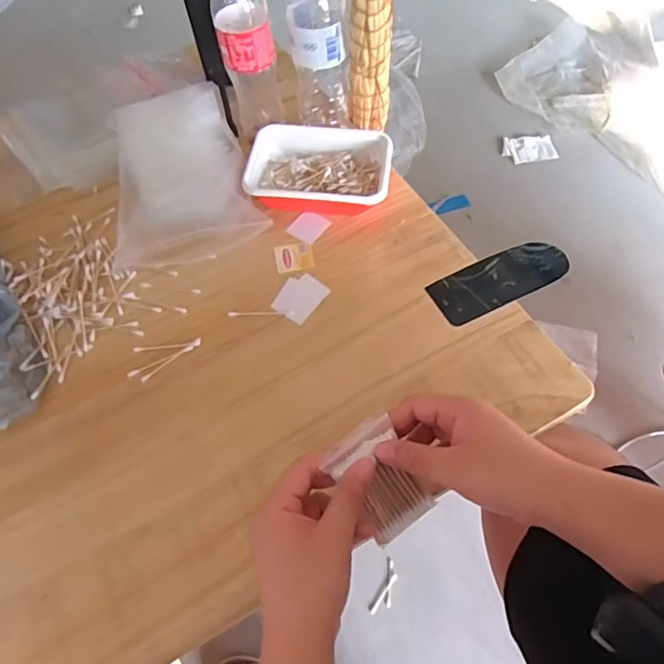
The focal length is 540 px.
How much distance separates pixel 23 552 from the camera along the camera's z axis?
46.7cm

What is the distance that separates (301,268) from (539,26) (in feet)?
4.252

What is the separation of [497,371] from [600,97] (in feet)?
3.779

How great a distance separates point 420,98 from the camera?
55.82 inches

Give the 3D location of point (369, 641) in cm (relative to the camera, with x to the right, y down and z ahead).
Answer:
(6.1, 50.2, 88.1)

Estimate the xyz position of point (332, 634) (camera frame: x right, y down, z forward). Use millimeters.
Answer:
(0, 190, 341)

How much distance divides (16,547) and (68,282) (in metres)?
0.281

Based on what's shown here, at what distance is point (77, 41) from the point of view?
1.702 metres

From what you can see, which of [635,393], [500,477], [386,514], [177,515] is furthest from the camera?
[635,393]

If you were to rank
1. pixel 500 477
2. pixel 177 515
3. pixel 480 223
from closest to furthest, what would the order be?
pixel 500 477 < pixel 177 515 < pixel 480 223

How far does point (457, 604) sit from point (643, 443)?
0.468m

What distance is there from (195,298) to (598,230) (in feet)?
3.277

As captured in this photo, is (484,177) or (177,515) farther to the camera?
(484,177)

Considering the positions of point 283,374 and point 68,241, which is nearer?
point 283,374

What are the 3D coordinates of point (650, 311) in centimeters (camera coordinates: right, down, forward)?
(65.0, -4.2, 110.8)

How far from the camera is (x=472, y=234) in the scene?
1.227 metres

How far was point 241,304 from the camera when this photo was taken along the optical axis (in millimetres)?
590

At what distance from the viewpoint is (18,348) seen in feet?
1.863

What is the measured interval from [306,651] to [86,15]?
1.942 m

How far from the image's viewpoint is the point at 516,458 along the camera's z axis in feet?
1.198

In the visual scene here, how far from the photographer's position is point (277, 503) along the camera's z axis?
387mm

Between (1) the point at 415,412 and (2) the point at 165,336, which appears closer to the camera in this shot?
(1) the point at 415,412

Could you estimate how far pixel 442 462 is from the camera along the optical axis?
382 millimetres
